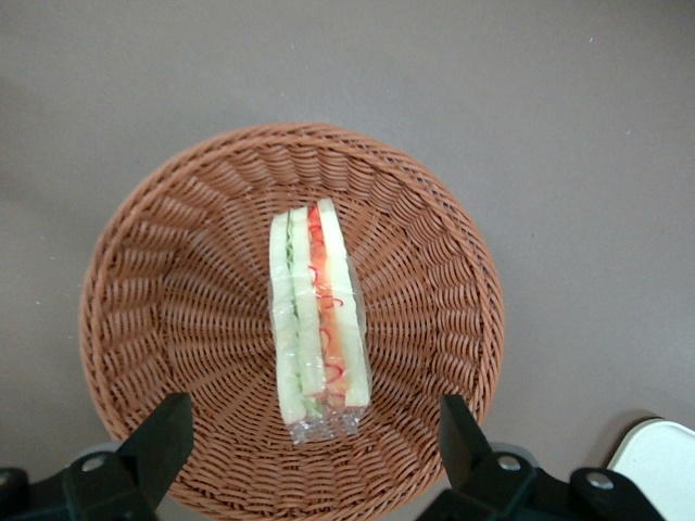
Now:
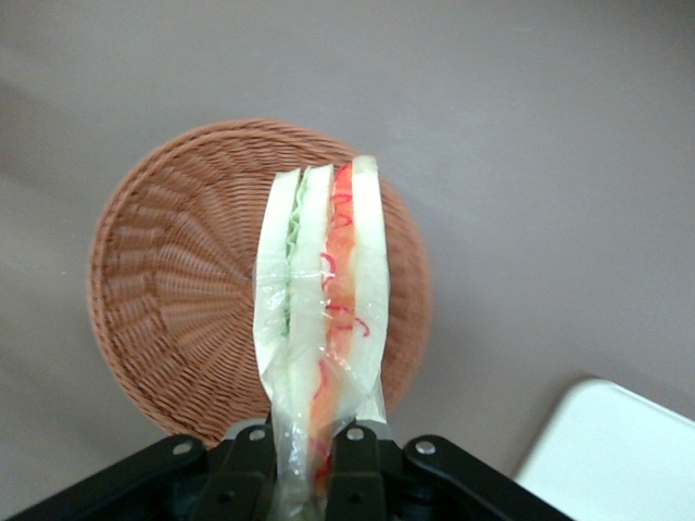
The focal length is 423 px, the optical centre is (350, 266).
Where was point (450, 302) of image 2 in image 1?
[505, 335]
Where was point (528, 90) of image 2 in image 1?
[595, 103]
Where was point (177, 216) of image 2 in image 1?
[191, 235]
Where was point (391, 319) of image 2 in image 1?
[448, 358]
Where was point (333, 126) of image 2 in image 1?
[380, 135]
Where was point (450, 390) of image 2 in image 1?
[502, 433]
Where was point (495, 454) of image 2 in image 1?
hidden
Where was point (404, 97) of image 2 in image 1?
[461, 105]
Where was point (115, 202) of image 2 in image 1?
[120, 219]
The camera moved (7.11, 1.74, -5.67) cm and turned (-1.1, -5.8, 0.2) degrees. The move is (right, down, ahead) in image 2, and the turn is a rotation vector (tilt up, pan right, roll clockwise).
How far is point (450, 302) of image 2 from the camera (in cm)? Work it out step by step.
In image 1: (505, 335)
Lens distortion: small
With the camera's turn undone = (505, 335) rotated by (1.1, 5.8, -0.2) degrees = (555, 329)
Disparity in x = 555 - 450 = 105 px
Pixels from centre = 555 - 350 = 205 px
Depth = (focal length * move right - pixels from centre * move ahead) / disparity = (423 * 7.11 - 205 * (-5.67)) / 105 = (3007.53 - (-1162.35)) / 105 = 4169.88 / 105 = 39.7 cm
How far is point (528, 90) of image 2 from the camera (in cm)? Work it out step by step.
In image 1: (595, 103)
Lens distortion: small
With the camera's turn undone = (595, 103) rotated by (1.1, 5.8, -0.2) degrees = (658, 81)
Disparity in x = 658 - 528 = 130 px
Pixels from centre = 658 - 350 = 308 px
Depth = (focal length * move right - pixels from centre * move ahead) / disparity = (423 * 7.11 - 308 * (-5.67)) / 130 = (3007.53 - (-1746.36)) / 130 = 4753.89 / 130 = 36.6 cm
